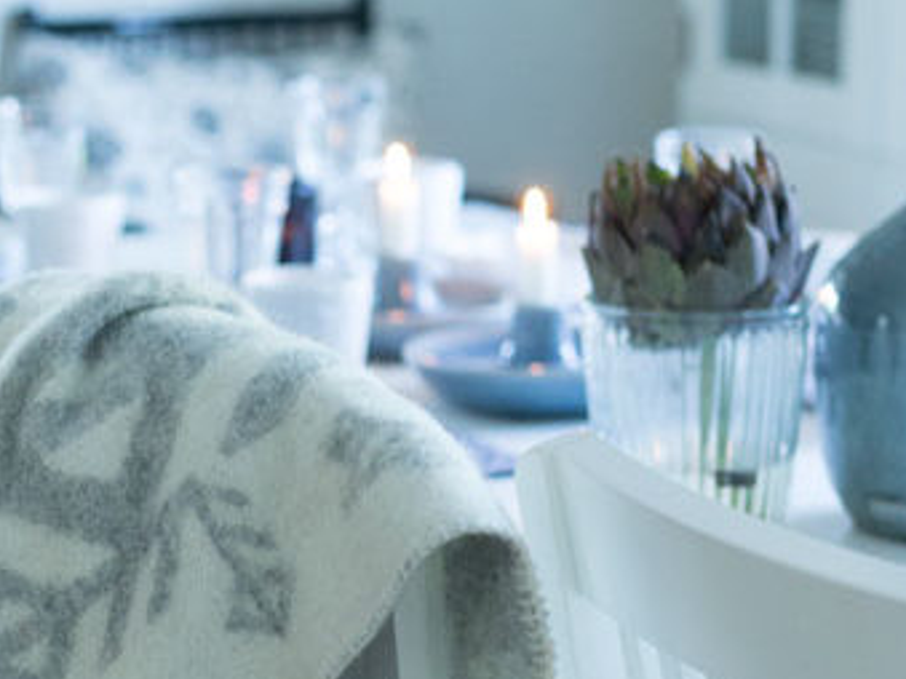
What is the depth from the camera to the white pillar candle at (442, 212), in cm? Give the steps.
Edges: (434, 156), (439, 254)
True span across the view ≈ 8.2 cm
Span in pixels = √((439 - 434)² + (254 - 156)²) = 98 px
Focal length ≈ 2990 px
Depth = focal length × true span / span in pixels = 2990 × 8.2 / 98 = 250.2 cm
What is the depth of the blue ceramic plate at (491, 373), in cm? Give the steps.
Edges: (405, 363), (585, 383)
True span across the view ≈ 12.3 cm
Span in pixels = √((585 - 405)² + (383 - 363)²) = 181 px
Depth = focal length × true span / span in pixels = 2990 × 12.3 / 181 = 203.2 cm
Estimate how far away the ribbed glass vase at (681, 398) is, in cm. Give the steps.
Edges: (587, 410), (802, 410)
True span across the view ≈ 12.4 cm
Span in pixels = 802 - 587 = 215 px
Depth = focal length × true span / span in pixels = 2990 × 12.4 / 215 = 172.4 cm
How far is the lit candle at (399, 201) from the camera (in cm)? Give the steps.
Edges: (397, 141), (400, 261)
True span across the view ≈ 9.6 cm
Span in pixels = √((400 - 397)² + (261 - 141)²) = 120 px
Depth = focal length × true span / span in pixels = 2990 × 9.6 / 120 = 239.2 cm
